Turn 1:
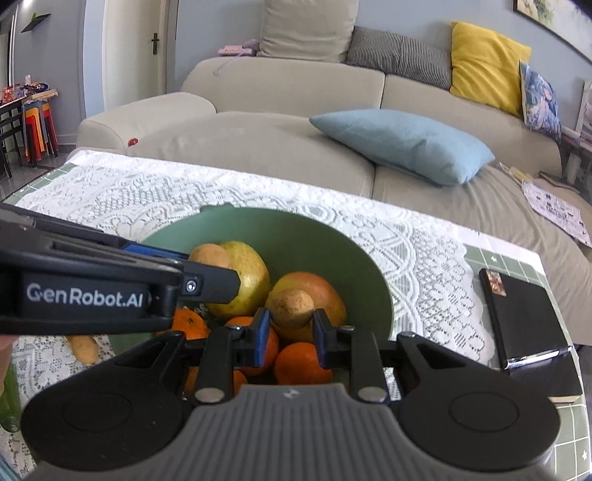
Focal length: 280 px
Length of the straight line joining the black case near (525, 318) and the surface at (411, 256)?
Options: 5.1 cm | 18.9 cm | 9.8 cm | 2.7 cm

18.9 cm

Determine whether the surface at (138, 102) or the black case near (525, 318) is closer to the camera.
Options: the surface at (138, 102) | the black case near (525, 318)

the black case near (525, 318)

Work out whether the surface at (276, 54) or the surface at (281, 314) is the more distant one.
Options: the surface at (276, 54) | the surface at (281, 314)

the surface at (276, 54)

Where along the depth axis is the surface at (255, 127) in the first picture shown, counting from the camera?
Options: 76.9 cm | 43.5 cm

76.9 cm

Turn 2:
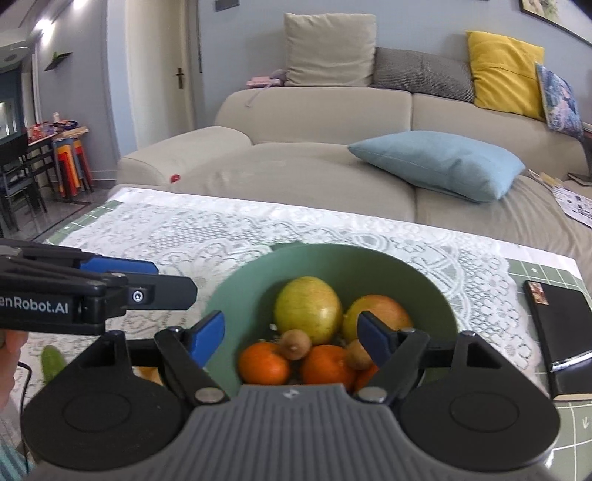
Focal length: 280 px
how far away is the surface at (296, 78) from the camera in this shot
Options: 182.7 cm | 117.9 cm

117.9 cm

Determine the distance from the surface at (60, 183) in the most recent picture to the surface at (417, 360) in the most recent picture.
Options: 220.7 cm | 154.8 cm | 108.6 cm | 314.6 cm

314.6 cm

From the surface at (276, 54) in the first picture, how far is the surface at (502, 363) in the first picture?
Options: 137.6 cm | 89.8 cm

137.6 cm

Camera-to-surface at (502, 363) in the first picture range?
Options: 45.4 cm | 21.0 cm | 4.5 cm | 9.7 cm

21.0 cm

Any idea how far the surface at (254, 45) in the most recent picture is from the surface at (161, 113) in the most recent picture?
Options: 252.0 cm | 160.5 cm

160.5 cm

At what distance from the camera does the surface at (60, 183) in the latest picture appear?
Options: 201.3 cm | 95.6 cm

201.3 cm

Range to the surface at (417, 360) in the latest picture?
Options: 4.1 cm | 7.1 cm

7.1 cm

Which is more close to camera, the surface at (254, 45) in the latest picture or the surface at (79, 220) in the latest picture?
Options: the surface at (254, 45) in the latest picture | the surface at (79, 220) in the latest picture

the surface at (79, 220) in the latest picture

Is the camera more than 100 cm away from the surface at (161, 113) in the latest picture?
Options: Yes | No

Yes

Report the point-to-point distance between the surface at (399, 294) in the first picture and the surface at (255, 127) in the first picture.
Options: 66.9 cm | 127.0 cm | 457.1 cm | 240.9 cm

66.9 cm

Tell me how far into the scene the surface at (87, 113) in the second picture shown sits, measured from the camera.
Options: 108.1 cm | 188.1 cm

188.1 cm

